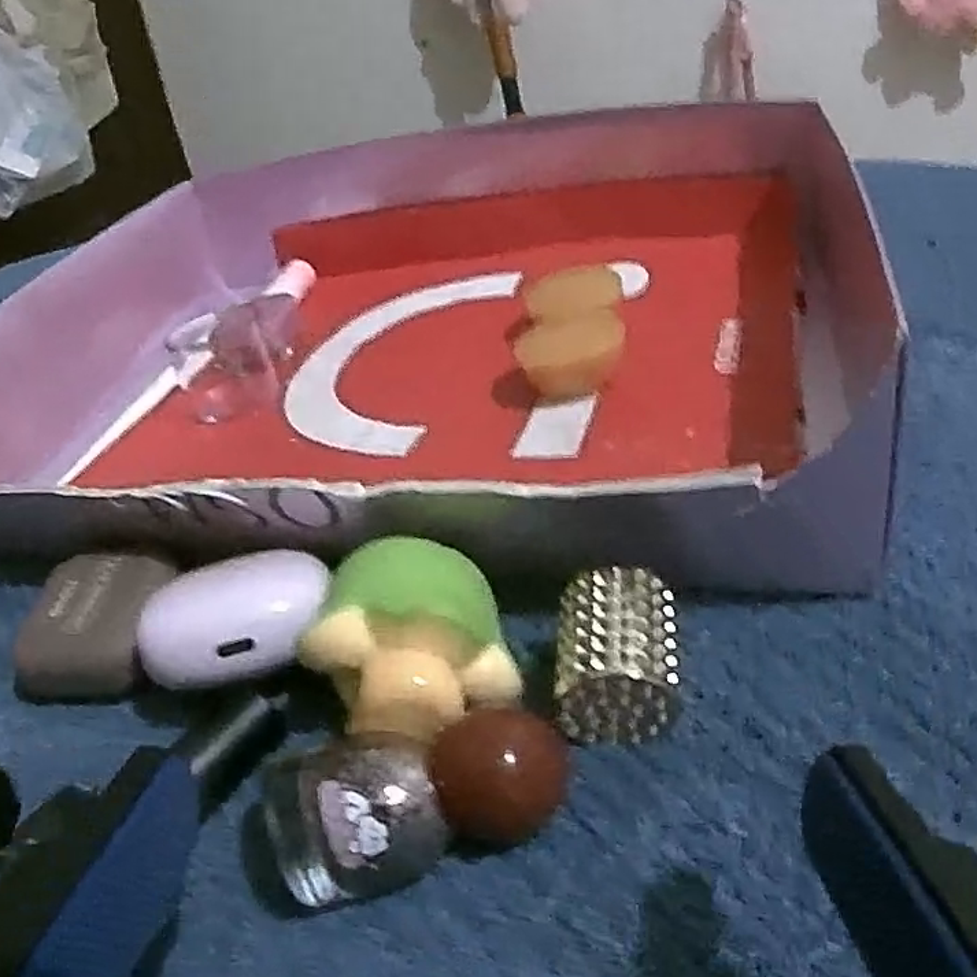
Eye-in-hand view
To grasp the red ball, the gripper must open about 1.0 in.
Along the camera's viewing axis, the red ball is 5.8 in out.
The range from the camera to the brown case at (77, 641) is 8.0 in.
